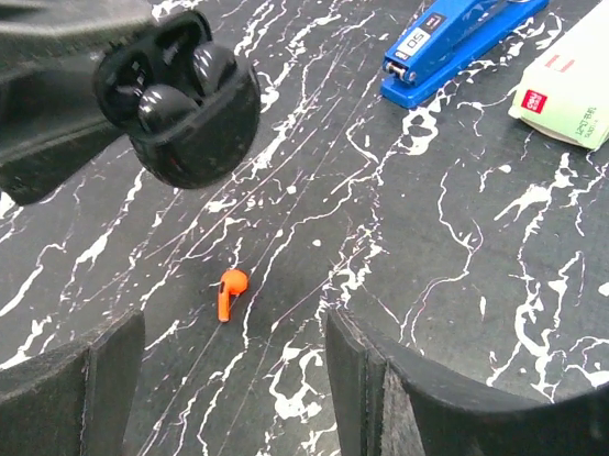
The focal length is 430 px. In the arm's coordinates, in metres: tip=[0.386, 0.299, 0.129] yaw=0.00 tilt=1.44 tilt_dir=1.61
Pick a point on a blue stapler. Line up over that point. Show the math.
Blue stapler: at (456, 32)
Spot straight below the gripper: (296, 395)
Error right in the image: about 0.133 m
Error up in the image: about 0.224 m
Image right, in the arm's axes = (cos(yaw), sin(yaw)) = (cos(0.00), sin(0.00)) = (1.000, 0.000)
Image up, in the arm's axes = (-sin(yaw), cos(yaw)) = (0.000, 1.000)
Move = error right * image right + error up * image up = 0.133 * (1.000, 0.000) + 0.224 * (0.000, 1.000) = (0.133, 0.224) m
Target = tip + move = (0.386, 0.299) + (0.133, 0.224) = (0.519, 0.523) m
Distance to move = sqrt(0.133^2 + 0.224^2) = 0.261 m
Already lined up (within 0.02 m)? 0.261 >= 0.02, so no
